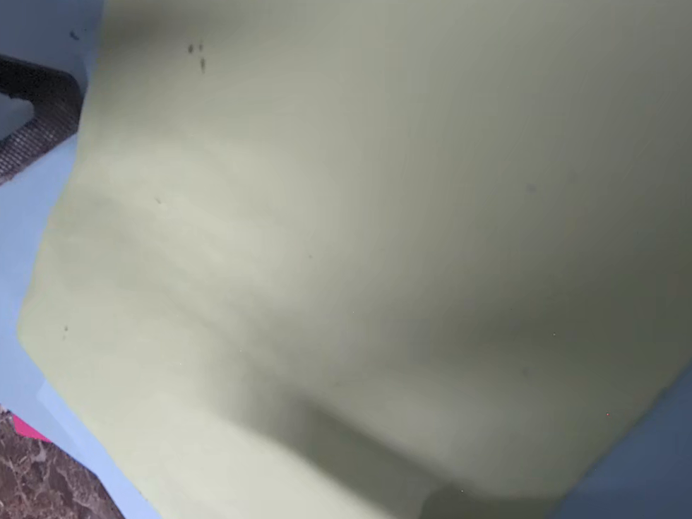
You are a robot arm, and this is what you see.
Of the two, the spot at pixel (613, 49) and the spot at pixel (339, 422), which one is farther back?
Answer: The spot at pixel (339, 422).
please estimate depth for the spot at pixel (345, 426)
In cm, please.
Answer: 10.1 cm.
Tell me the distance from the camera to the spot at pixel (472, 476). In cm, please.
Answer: 9.1 cm.
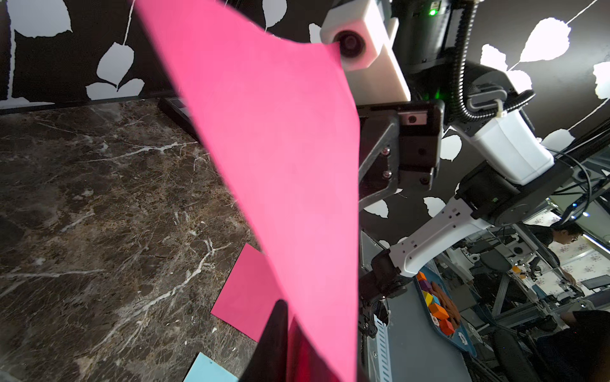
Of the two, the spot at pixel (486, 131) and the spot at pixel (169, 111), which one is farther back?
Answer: The spot at pixel (169, 111).
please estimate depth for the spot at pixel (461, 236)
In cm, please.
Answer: 39.7 cm.
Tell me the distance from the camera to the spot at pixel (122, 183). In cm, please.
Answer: 37.9 cm.
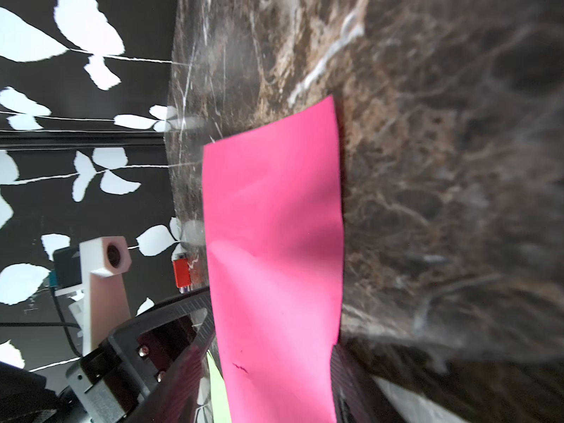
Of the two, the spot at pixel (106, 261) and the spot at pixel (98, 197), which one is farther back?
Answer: The spot at pixel (98, 197).
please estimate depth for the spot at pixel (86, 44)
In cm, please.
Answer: 32.9 cm.
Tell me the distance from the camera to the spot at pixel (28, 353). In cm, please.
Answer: 48.2 cm.
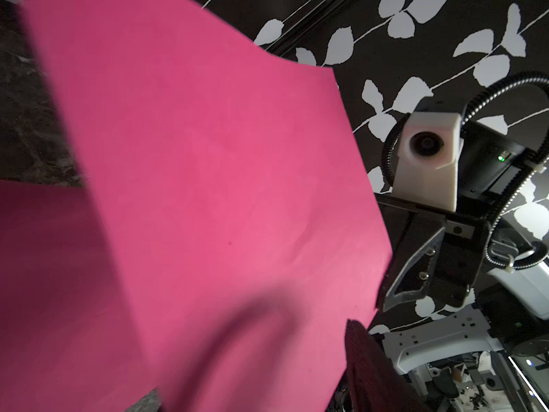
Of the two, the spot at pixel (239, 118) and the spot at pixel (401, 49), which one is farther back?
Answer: The spot at pixel (401, 49).
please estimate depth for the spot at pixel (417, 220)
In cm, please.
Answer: 15.5 cm.
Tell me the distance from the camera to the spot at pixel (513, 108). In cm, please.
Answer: 55.7 cm.
